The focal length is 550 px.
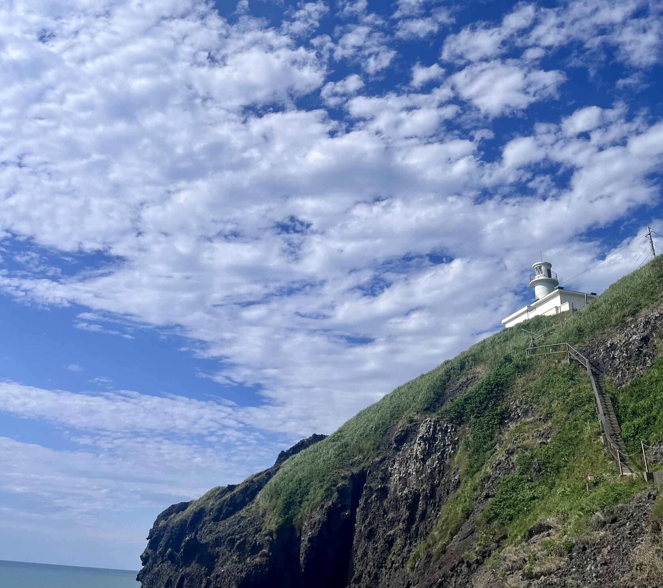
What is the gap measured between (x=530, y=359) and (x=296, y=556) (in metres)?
20.0

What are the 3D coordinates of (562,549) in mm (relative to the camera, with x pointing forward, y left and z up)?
(16812, -7035, -7782)

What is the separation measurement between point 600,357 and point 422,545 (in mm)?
13588

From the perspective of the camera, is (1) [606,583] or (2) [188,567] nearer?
(1) [606,583]

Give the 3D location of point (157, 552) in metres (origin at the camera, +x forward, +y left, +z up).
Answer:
(53.66, 16.92, -25.17)

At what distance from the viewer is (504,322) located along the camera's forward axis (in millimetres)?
52719

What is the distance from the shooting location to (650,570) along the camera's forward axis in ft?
40.9

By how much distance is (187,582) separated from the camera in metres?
42.6

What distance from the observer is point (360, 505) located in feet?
114

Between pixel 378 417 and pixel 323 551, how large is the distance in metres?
11.4

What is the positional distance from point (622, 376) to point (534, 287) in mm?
25997

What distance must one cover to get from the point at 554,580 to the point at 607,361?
1622 cm

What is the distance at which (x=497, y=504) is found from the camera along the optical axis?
24.4 meters

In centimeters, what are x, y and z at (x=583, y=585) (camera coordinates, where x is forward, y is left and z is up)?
(1448, -662, -766)

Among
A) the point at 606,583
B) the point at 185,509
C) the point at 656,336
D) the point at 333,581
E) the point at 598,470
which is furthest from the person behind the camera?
the point at 185,509

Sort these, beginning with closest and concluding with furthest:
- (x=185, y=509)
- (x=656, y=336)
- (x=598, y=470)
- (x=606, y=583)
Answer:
1. (x=606, y=583)
2. (x=598, y=470)
3. (x=656, y=336)
4. (x=185, y=509)

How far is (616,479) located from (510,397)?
12.7 metres

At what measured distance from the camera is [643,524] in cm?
1477

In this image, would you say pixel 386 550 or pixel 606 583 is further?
pixel 386 550

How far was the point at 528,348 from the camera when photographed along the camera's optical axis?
36.4 metres

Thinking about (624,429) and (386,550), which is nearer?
(624,429)

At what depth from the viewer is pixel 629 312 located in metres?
31.1

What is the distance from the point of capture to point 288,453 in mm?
54000
